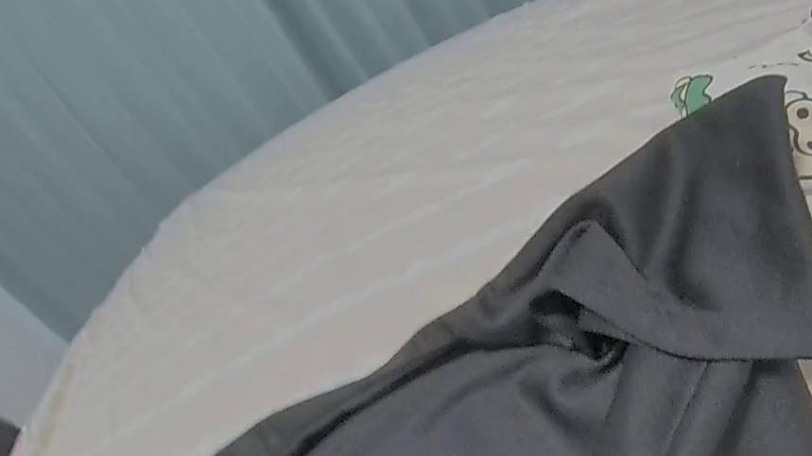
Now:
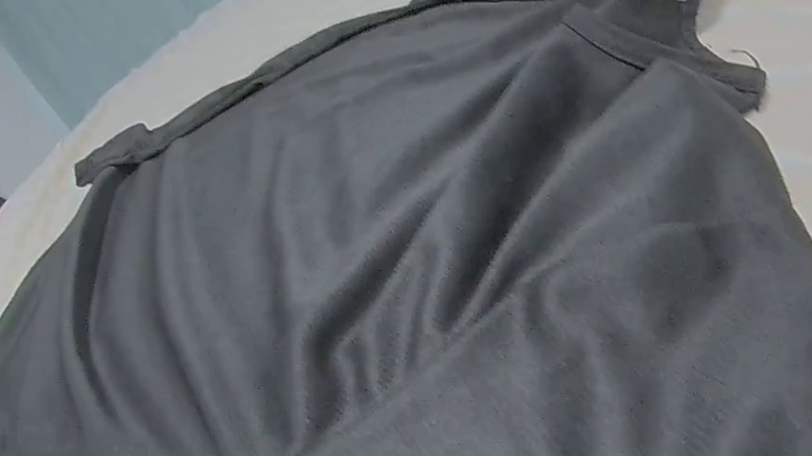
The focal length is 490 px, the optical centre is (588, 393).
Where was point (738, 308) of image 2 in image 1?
out of view
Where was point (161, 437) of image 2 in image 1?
out of view
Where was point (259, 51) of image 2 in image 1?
[203, 372]
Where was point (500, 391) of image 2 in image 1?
out of view
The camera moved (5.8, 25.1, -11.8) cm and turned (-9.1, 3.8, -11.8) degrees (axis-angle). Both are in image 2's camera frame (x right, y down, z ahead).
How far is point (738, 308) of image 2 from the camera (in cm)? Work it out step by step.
Match in image 1: out of view, so can't triangulate
Depth ~ 13.0 cm
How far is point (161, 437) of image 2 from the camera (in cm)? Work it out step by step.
Match in image 1: out of view, so can't triangulate
Depth ~ 14.3 cm
